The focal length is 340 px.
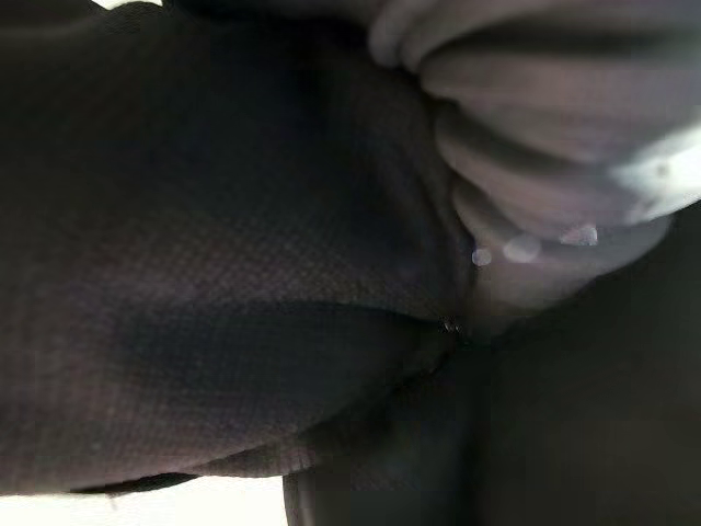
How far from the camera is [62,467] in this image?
6.2cm

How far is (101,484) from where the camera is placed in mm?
72

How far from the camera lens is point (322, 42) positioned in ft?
0.212

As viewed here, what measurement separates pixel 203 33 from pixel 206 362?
6.1cm

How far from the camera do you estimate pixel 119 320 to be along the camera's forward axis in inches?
2.25

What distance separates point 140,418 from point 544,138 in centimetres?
8.9

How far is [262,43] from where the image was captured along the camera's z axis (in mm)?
64

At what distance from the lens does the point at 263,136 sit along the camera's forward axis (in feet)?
0.206

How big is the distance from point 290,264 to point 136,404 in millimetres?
36

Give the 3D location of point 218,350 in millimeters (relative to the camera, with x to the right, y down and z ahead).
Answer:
(-26, 12, 63)

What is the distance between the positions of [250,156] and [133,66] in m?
0.023

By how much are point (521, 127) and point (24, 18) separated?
0.140m

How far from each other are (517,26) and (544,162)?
24 millimetres

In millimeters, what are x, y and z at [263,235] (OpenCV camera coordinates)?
(-18, -9, 62)

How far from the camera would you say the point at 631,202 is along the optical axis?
0.199 feet

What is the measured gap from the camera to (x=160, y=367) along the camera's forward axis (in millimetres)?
60

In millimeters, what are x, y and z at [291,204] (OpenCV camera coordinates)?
(-13, -15, 64)

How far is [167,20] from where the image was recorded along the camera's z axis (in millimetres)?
63
